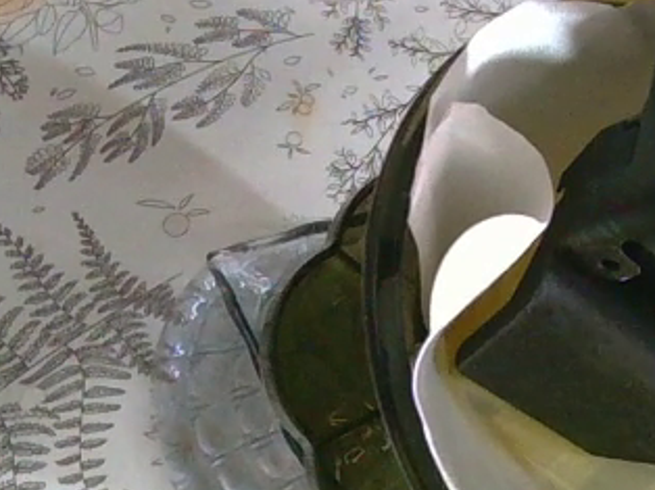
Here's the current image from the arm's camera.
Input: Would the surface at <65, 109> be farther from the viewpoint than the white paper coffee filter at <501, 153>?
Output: yep
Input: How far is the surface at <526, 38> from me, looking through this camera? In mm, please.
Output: 121 millimetres
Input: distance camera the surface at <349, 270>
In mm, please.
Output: 180 millimetres
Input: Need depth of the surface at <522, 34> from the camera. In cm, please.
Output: 12.0 centimetres
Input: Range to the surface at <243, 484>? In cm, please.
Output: 26.3 centimetres
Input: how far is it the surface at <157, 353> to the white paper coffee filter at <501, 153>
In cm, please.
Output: 18.2 centimetres
